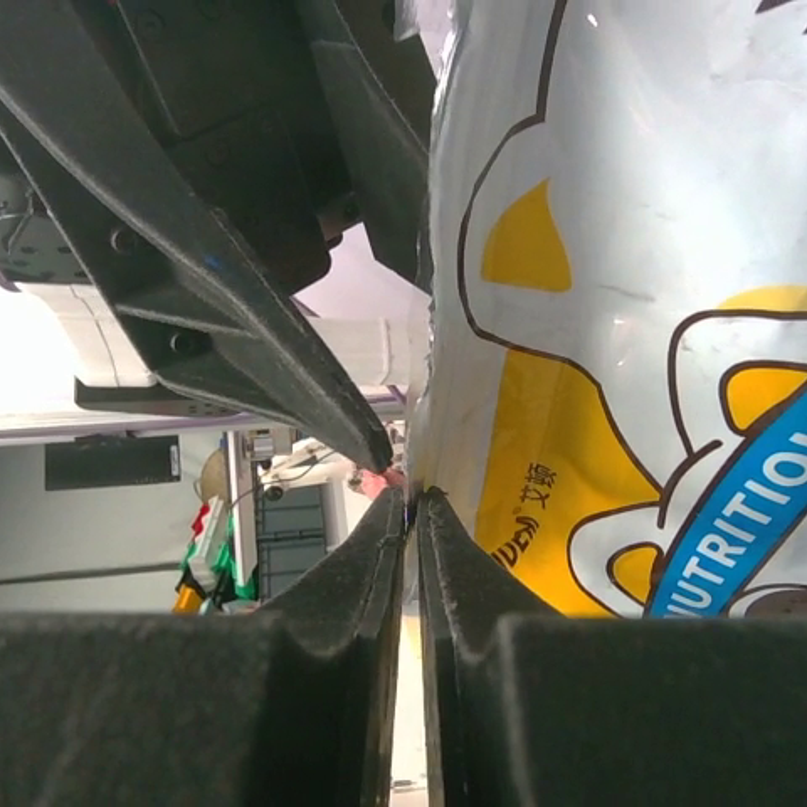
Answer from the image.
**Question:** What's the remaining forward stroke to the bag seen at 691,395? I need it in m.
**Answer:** ~0.016 meters

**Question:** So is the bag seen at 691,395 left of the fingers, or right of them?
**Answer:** right

